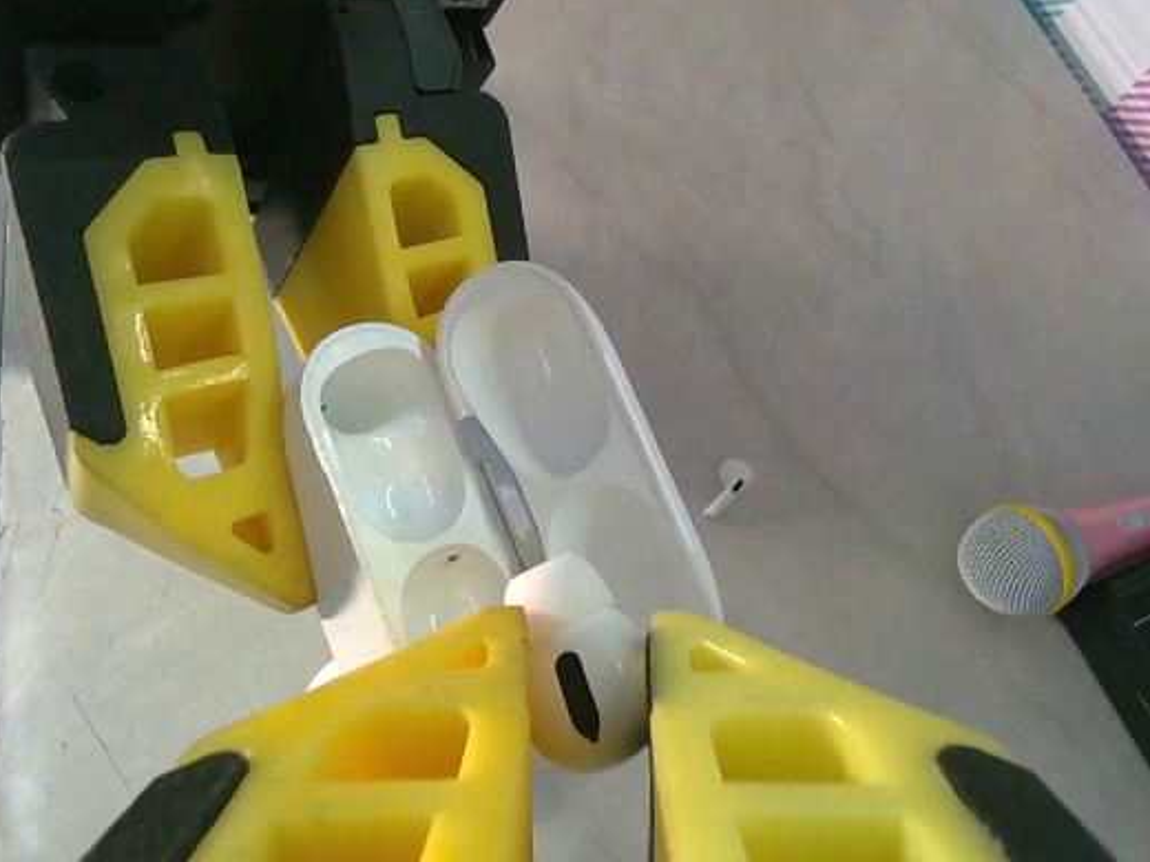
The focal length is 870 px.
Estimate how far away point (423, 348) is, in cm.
11.6
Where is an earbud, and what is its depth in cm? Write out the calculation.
Location: (589, 701)
Endpoints: (561, 555), (605, 767)
Size in the image = sqrt((605 - 561)**2 + (767 - 555)**2) = 217 px
Real size ~ 2.1 cm
Depth = focal length * real size / size in the image = 870 * 2.1 / 217 = 8.4 cm
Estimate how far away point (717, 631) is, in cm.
8.4
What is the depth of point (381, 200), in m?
0.121
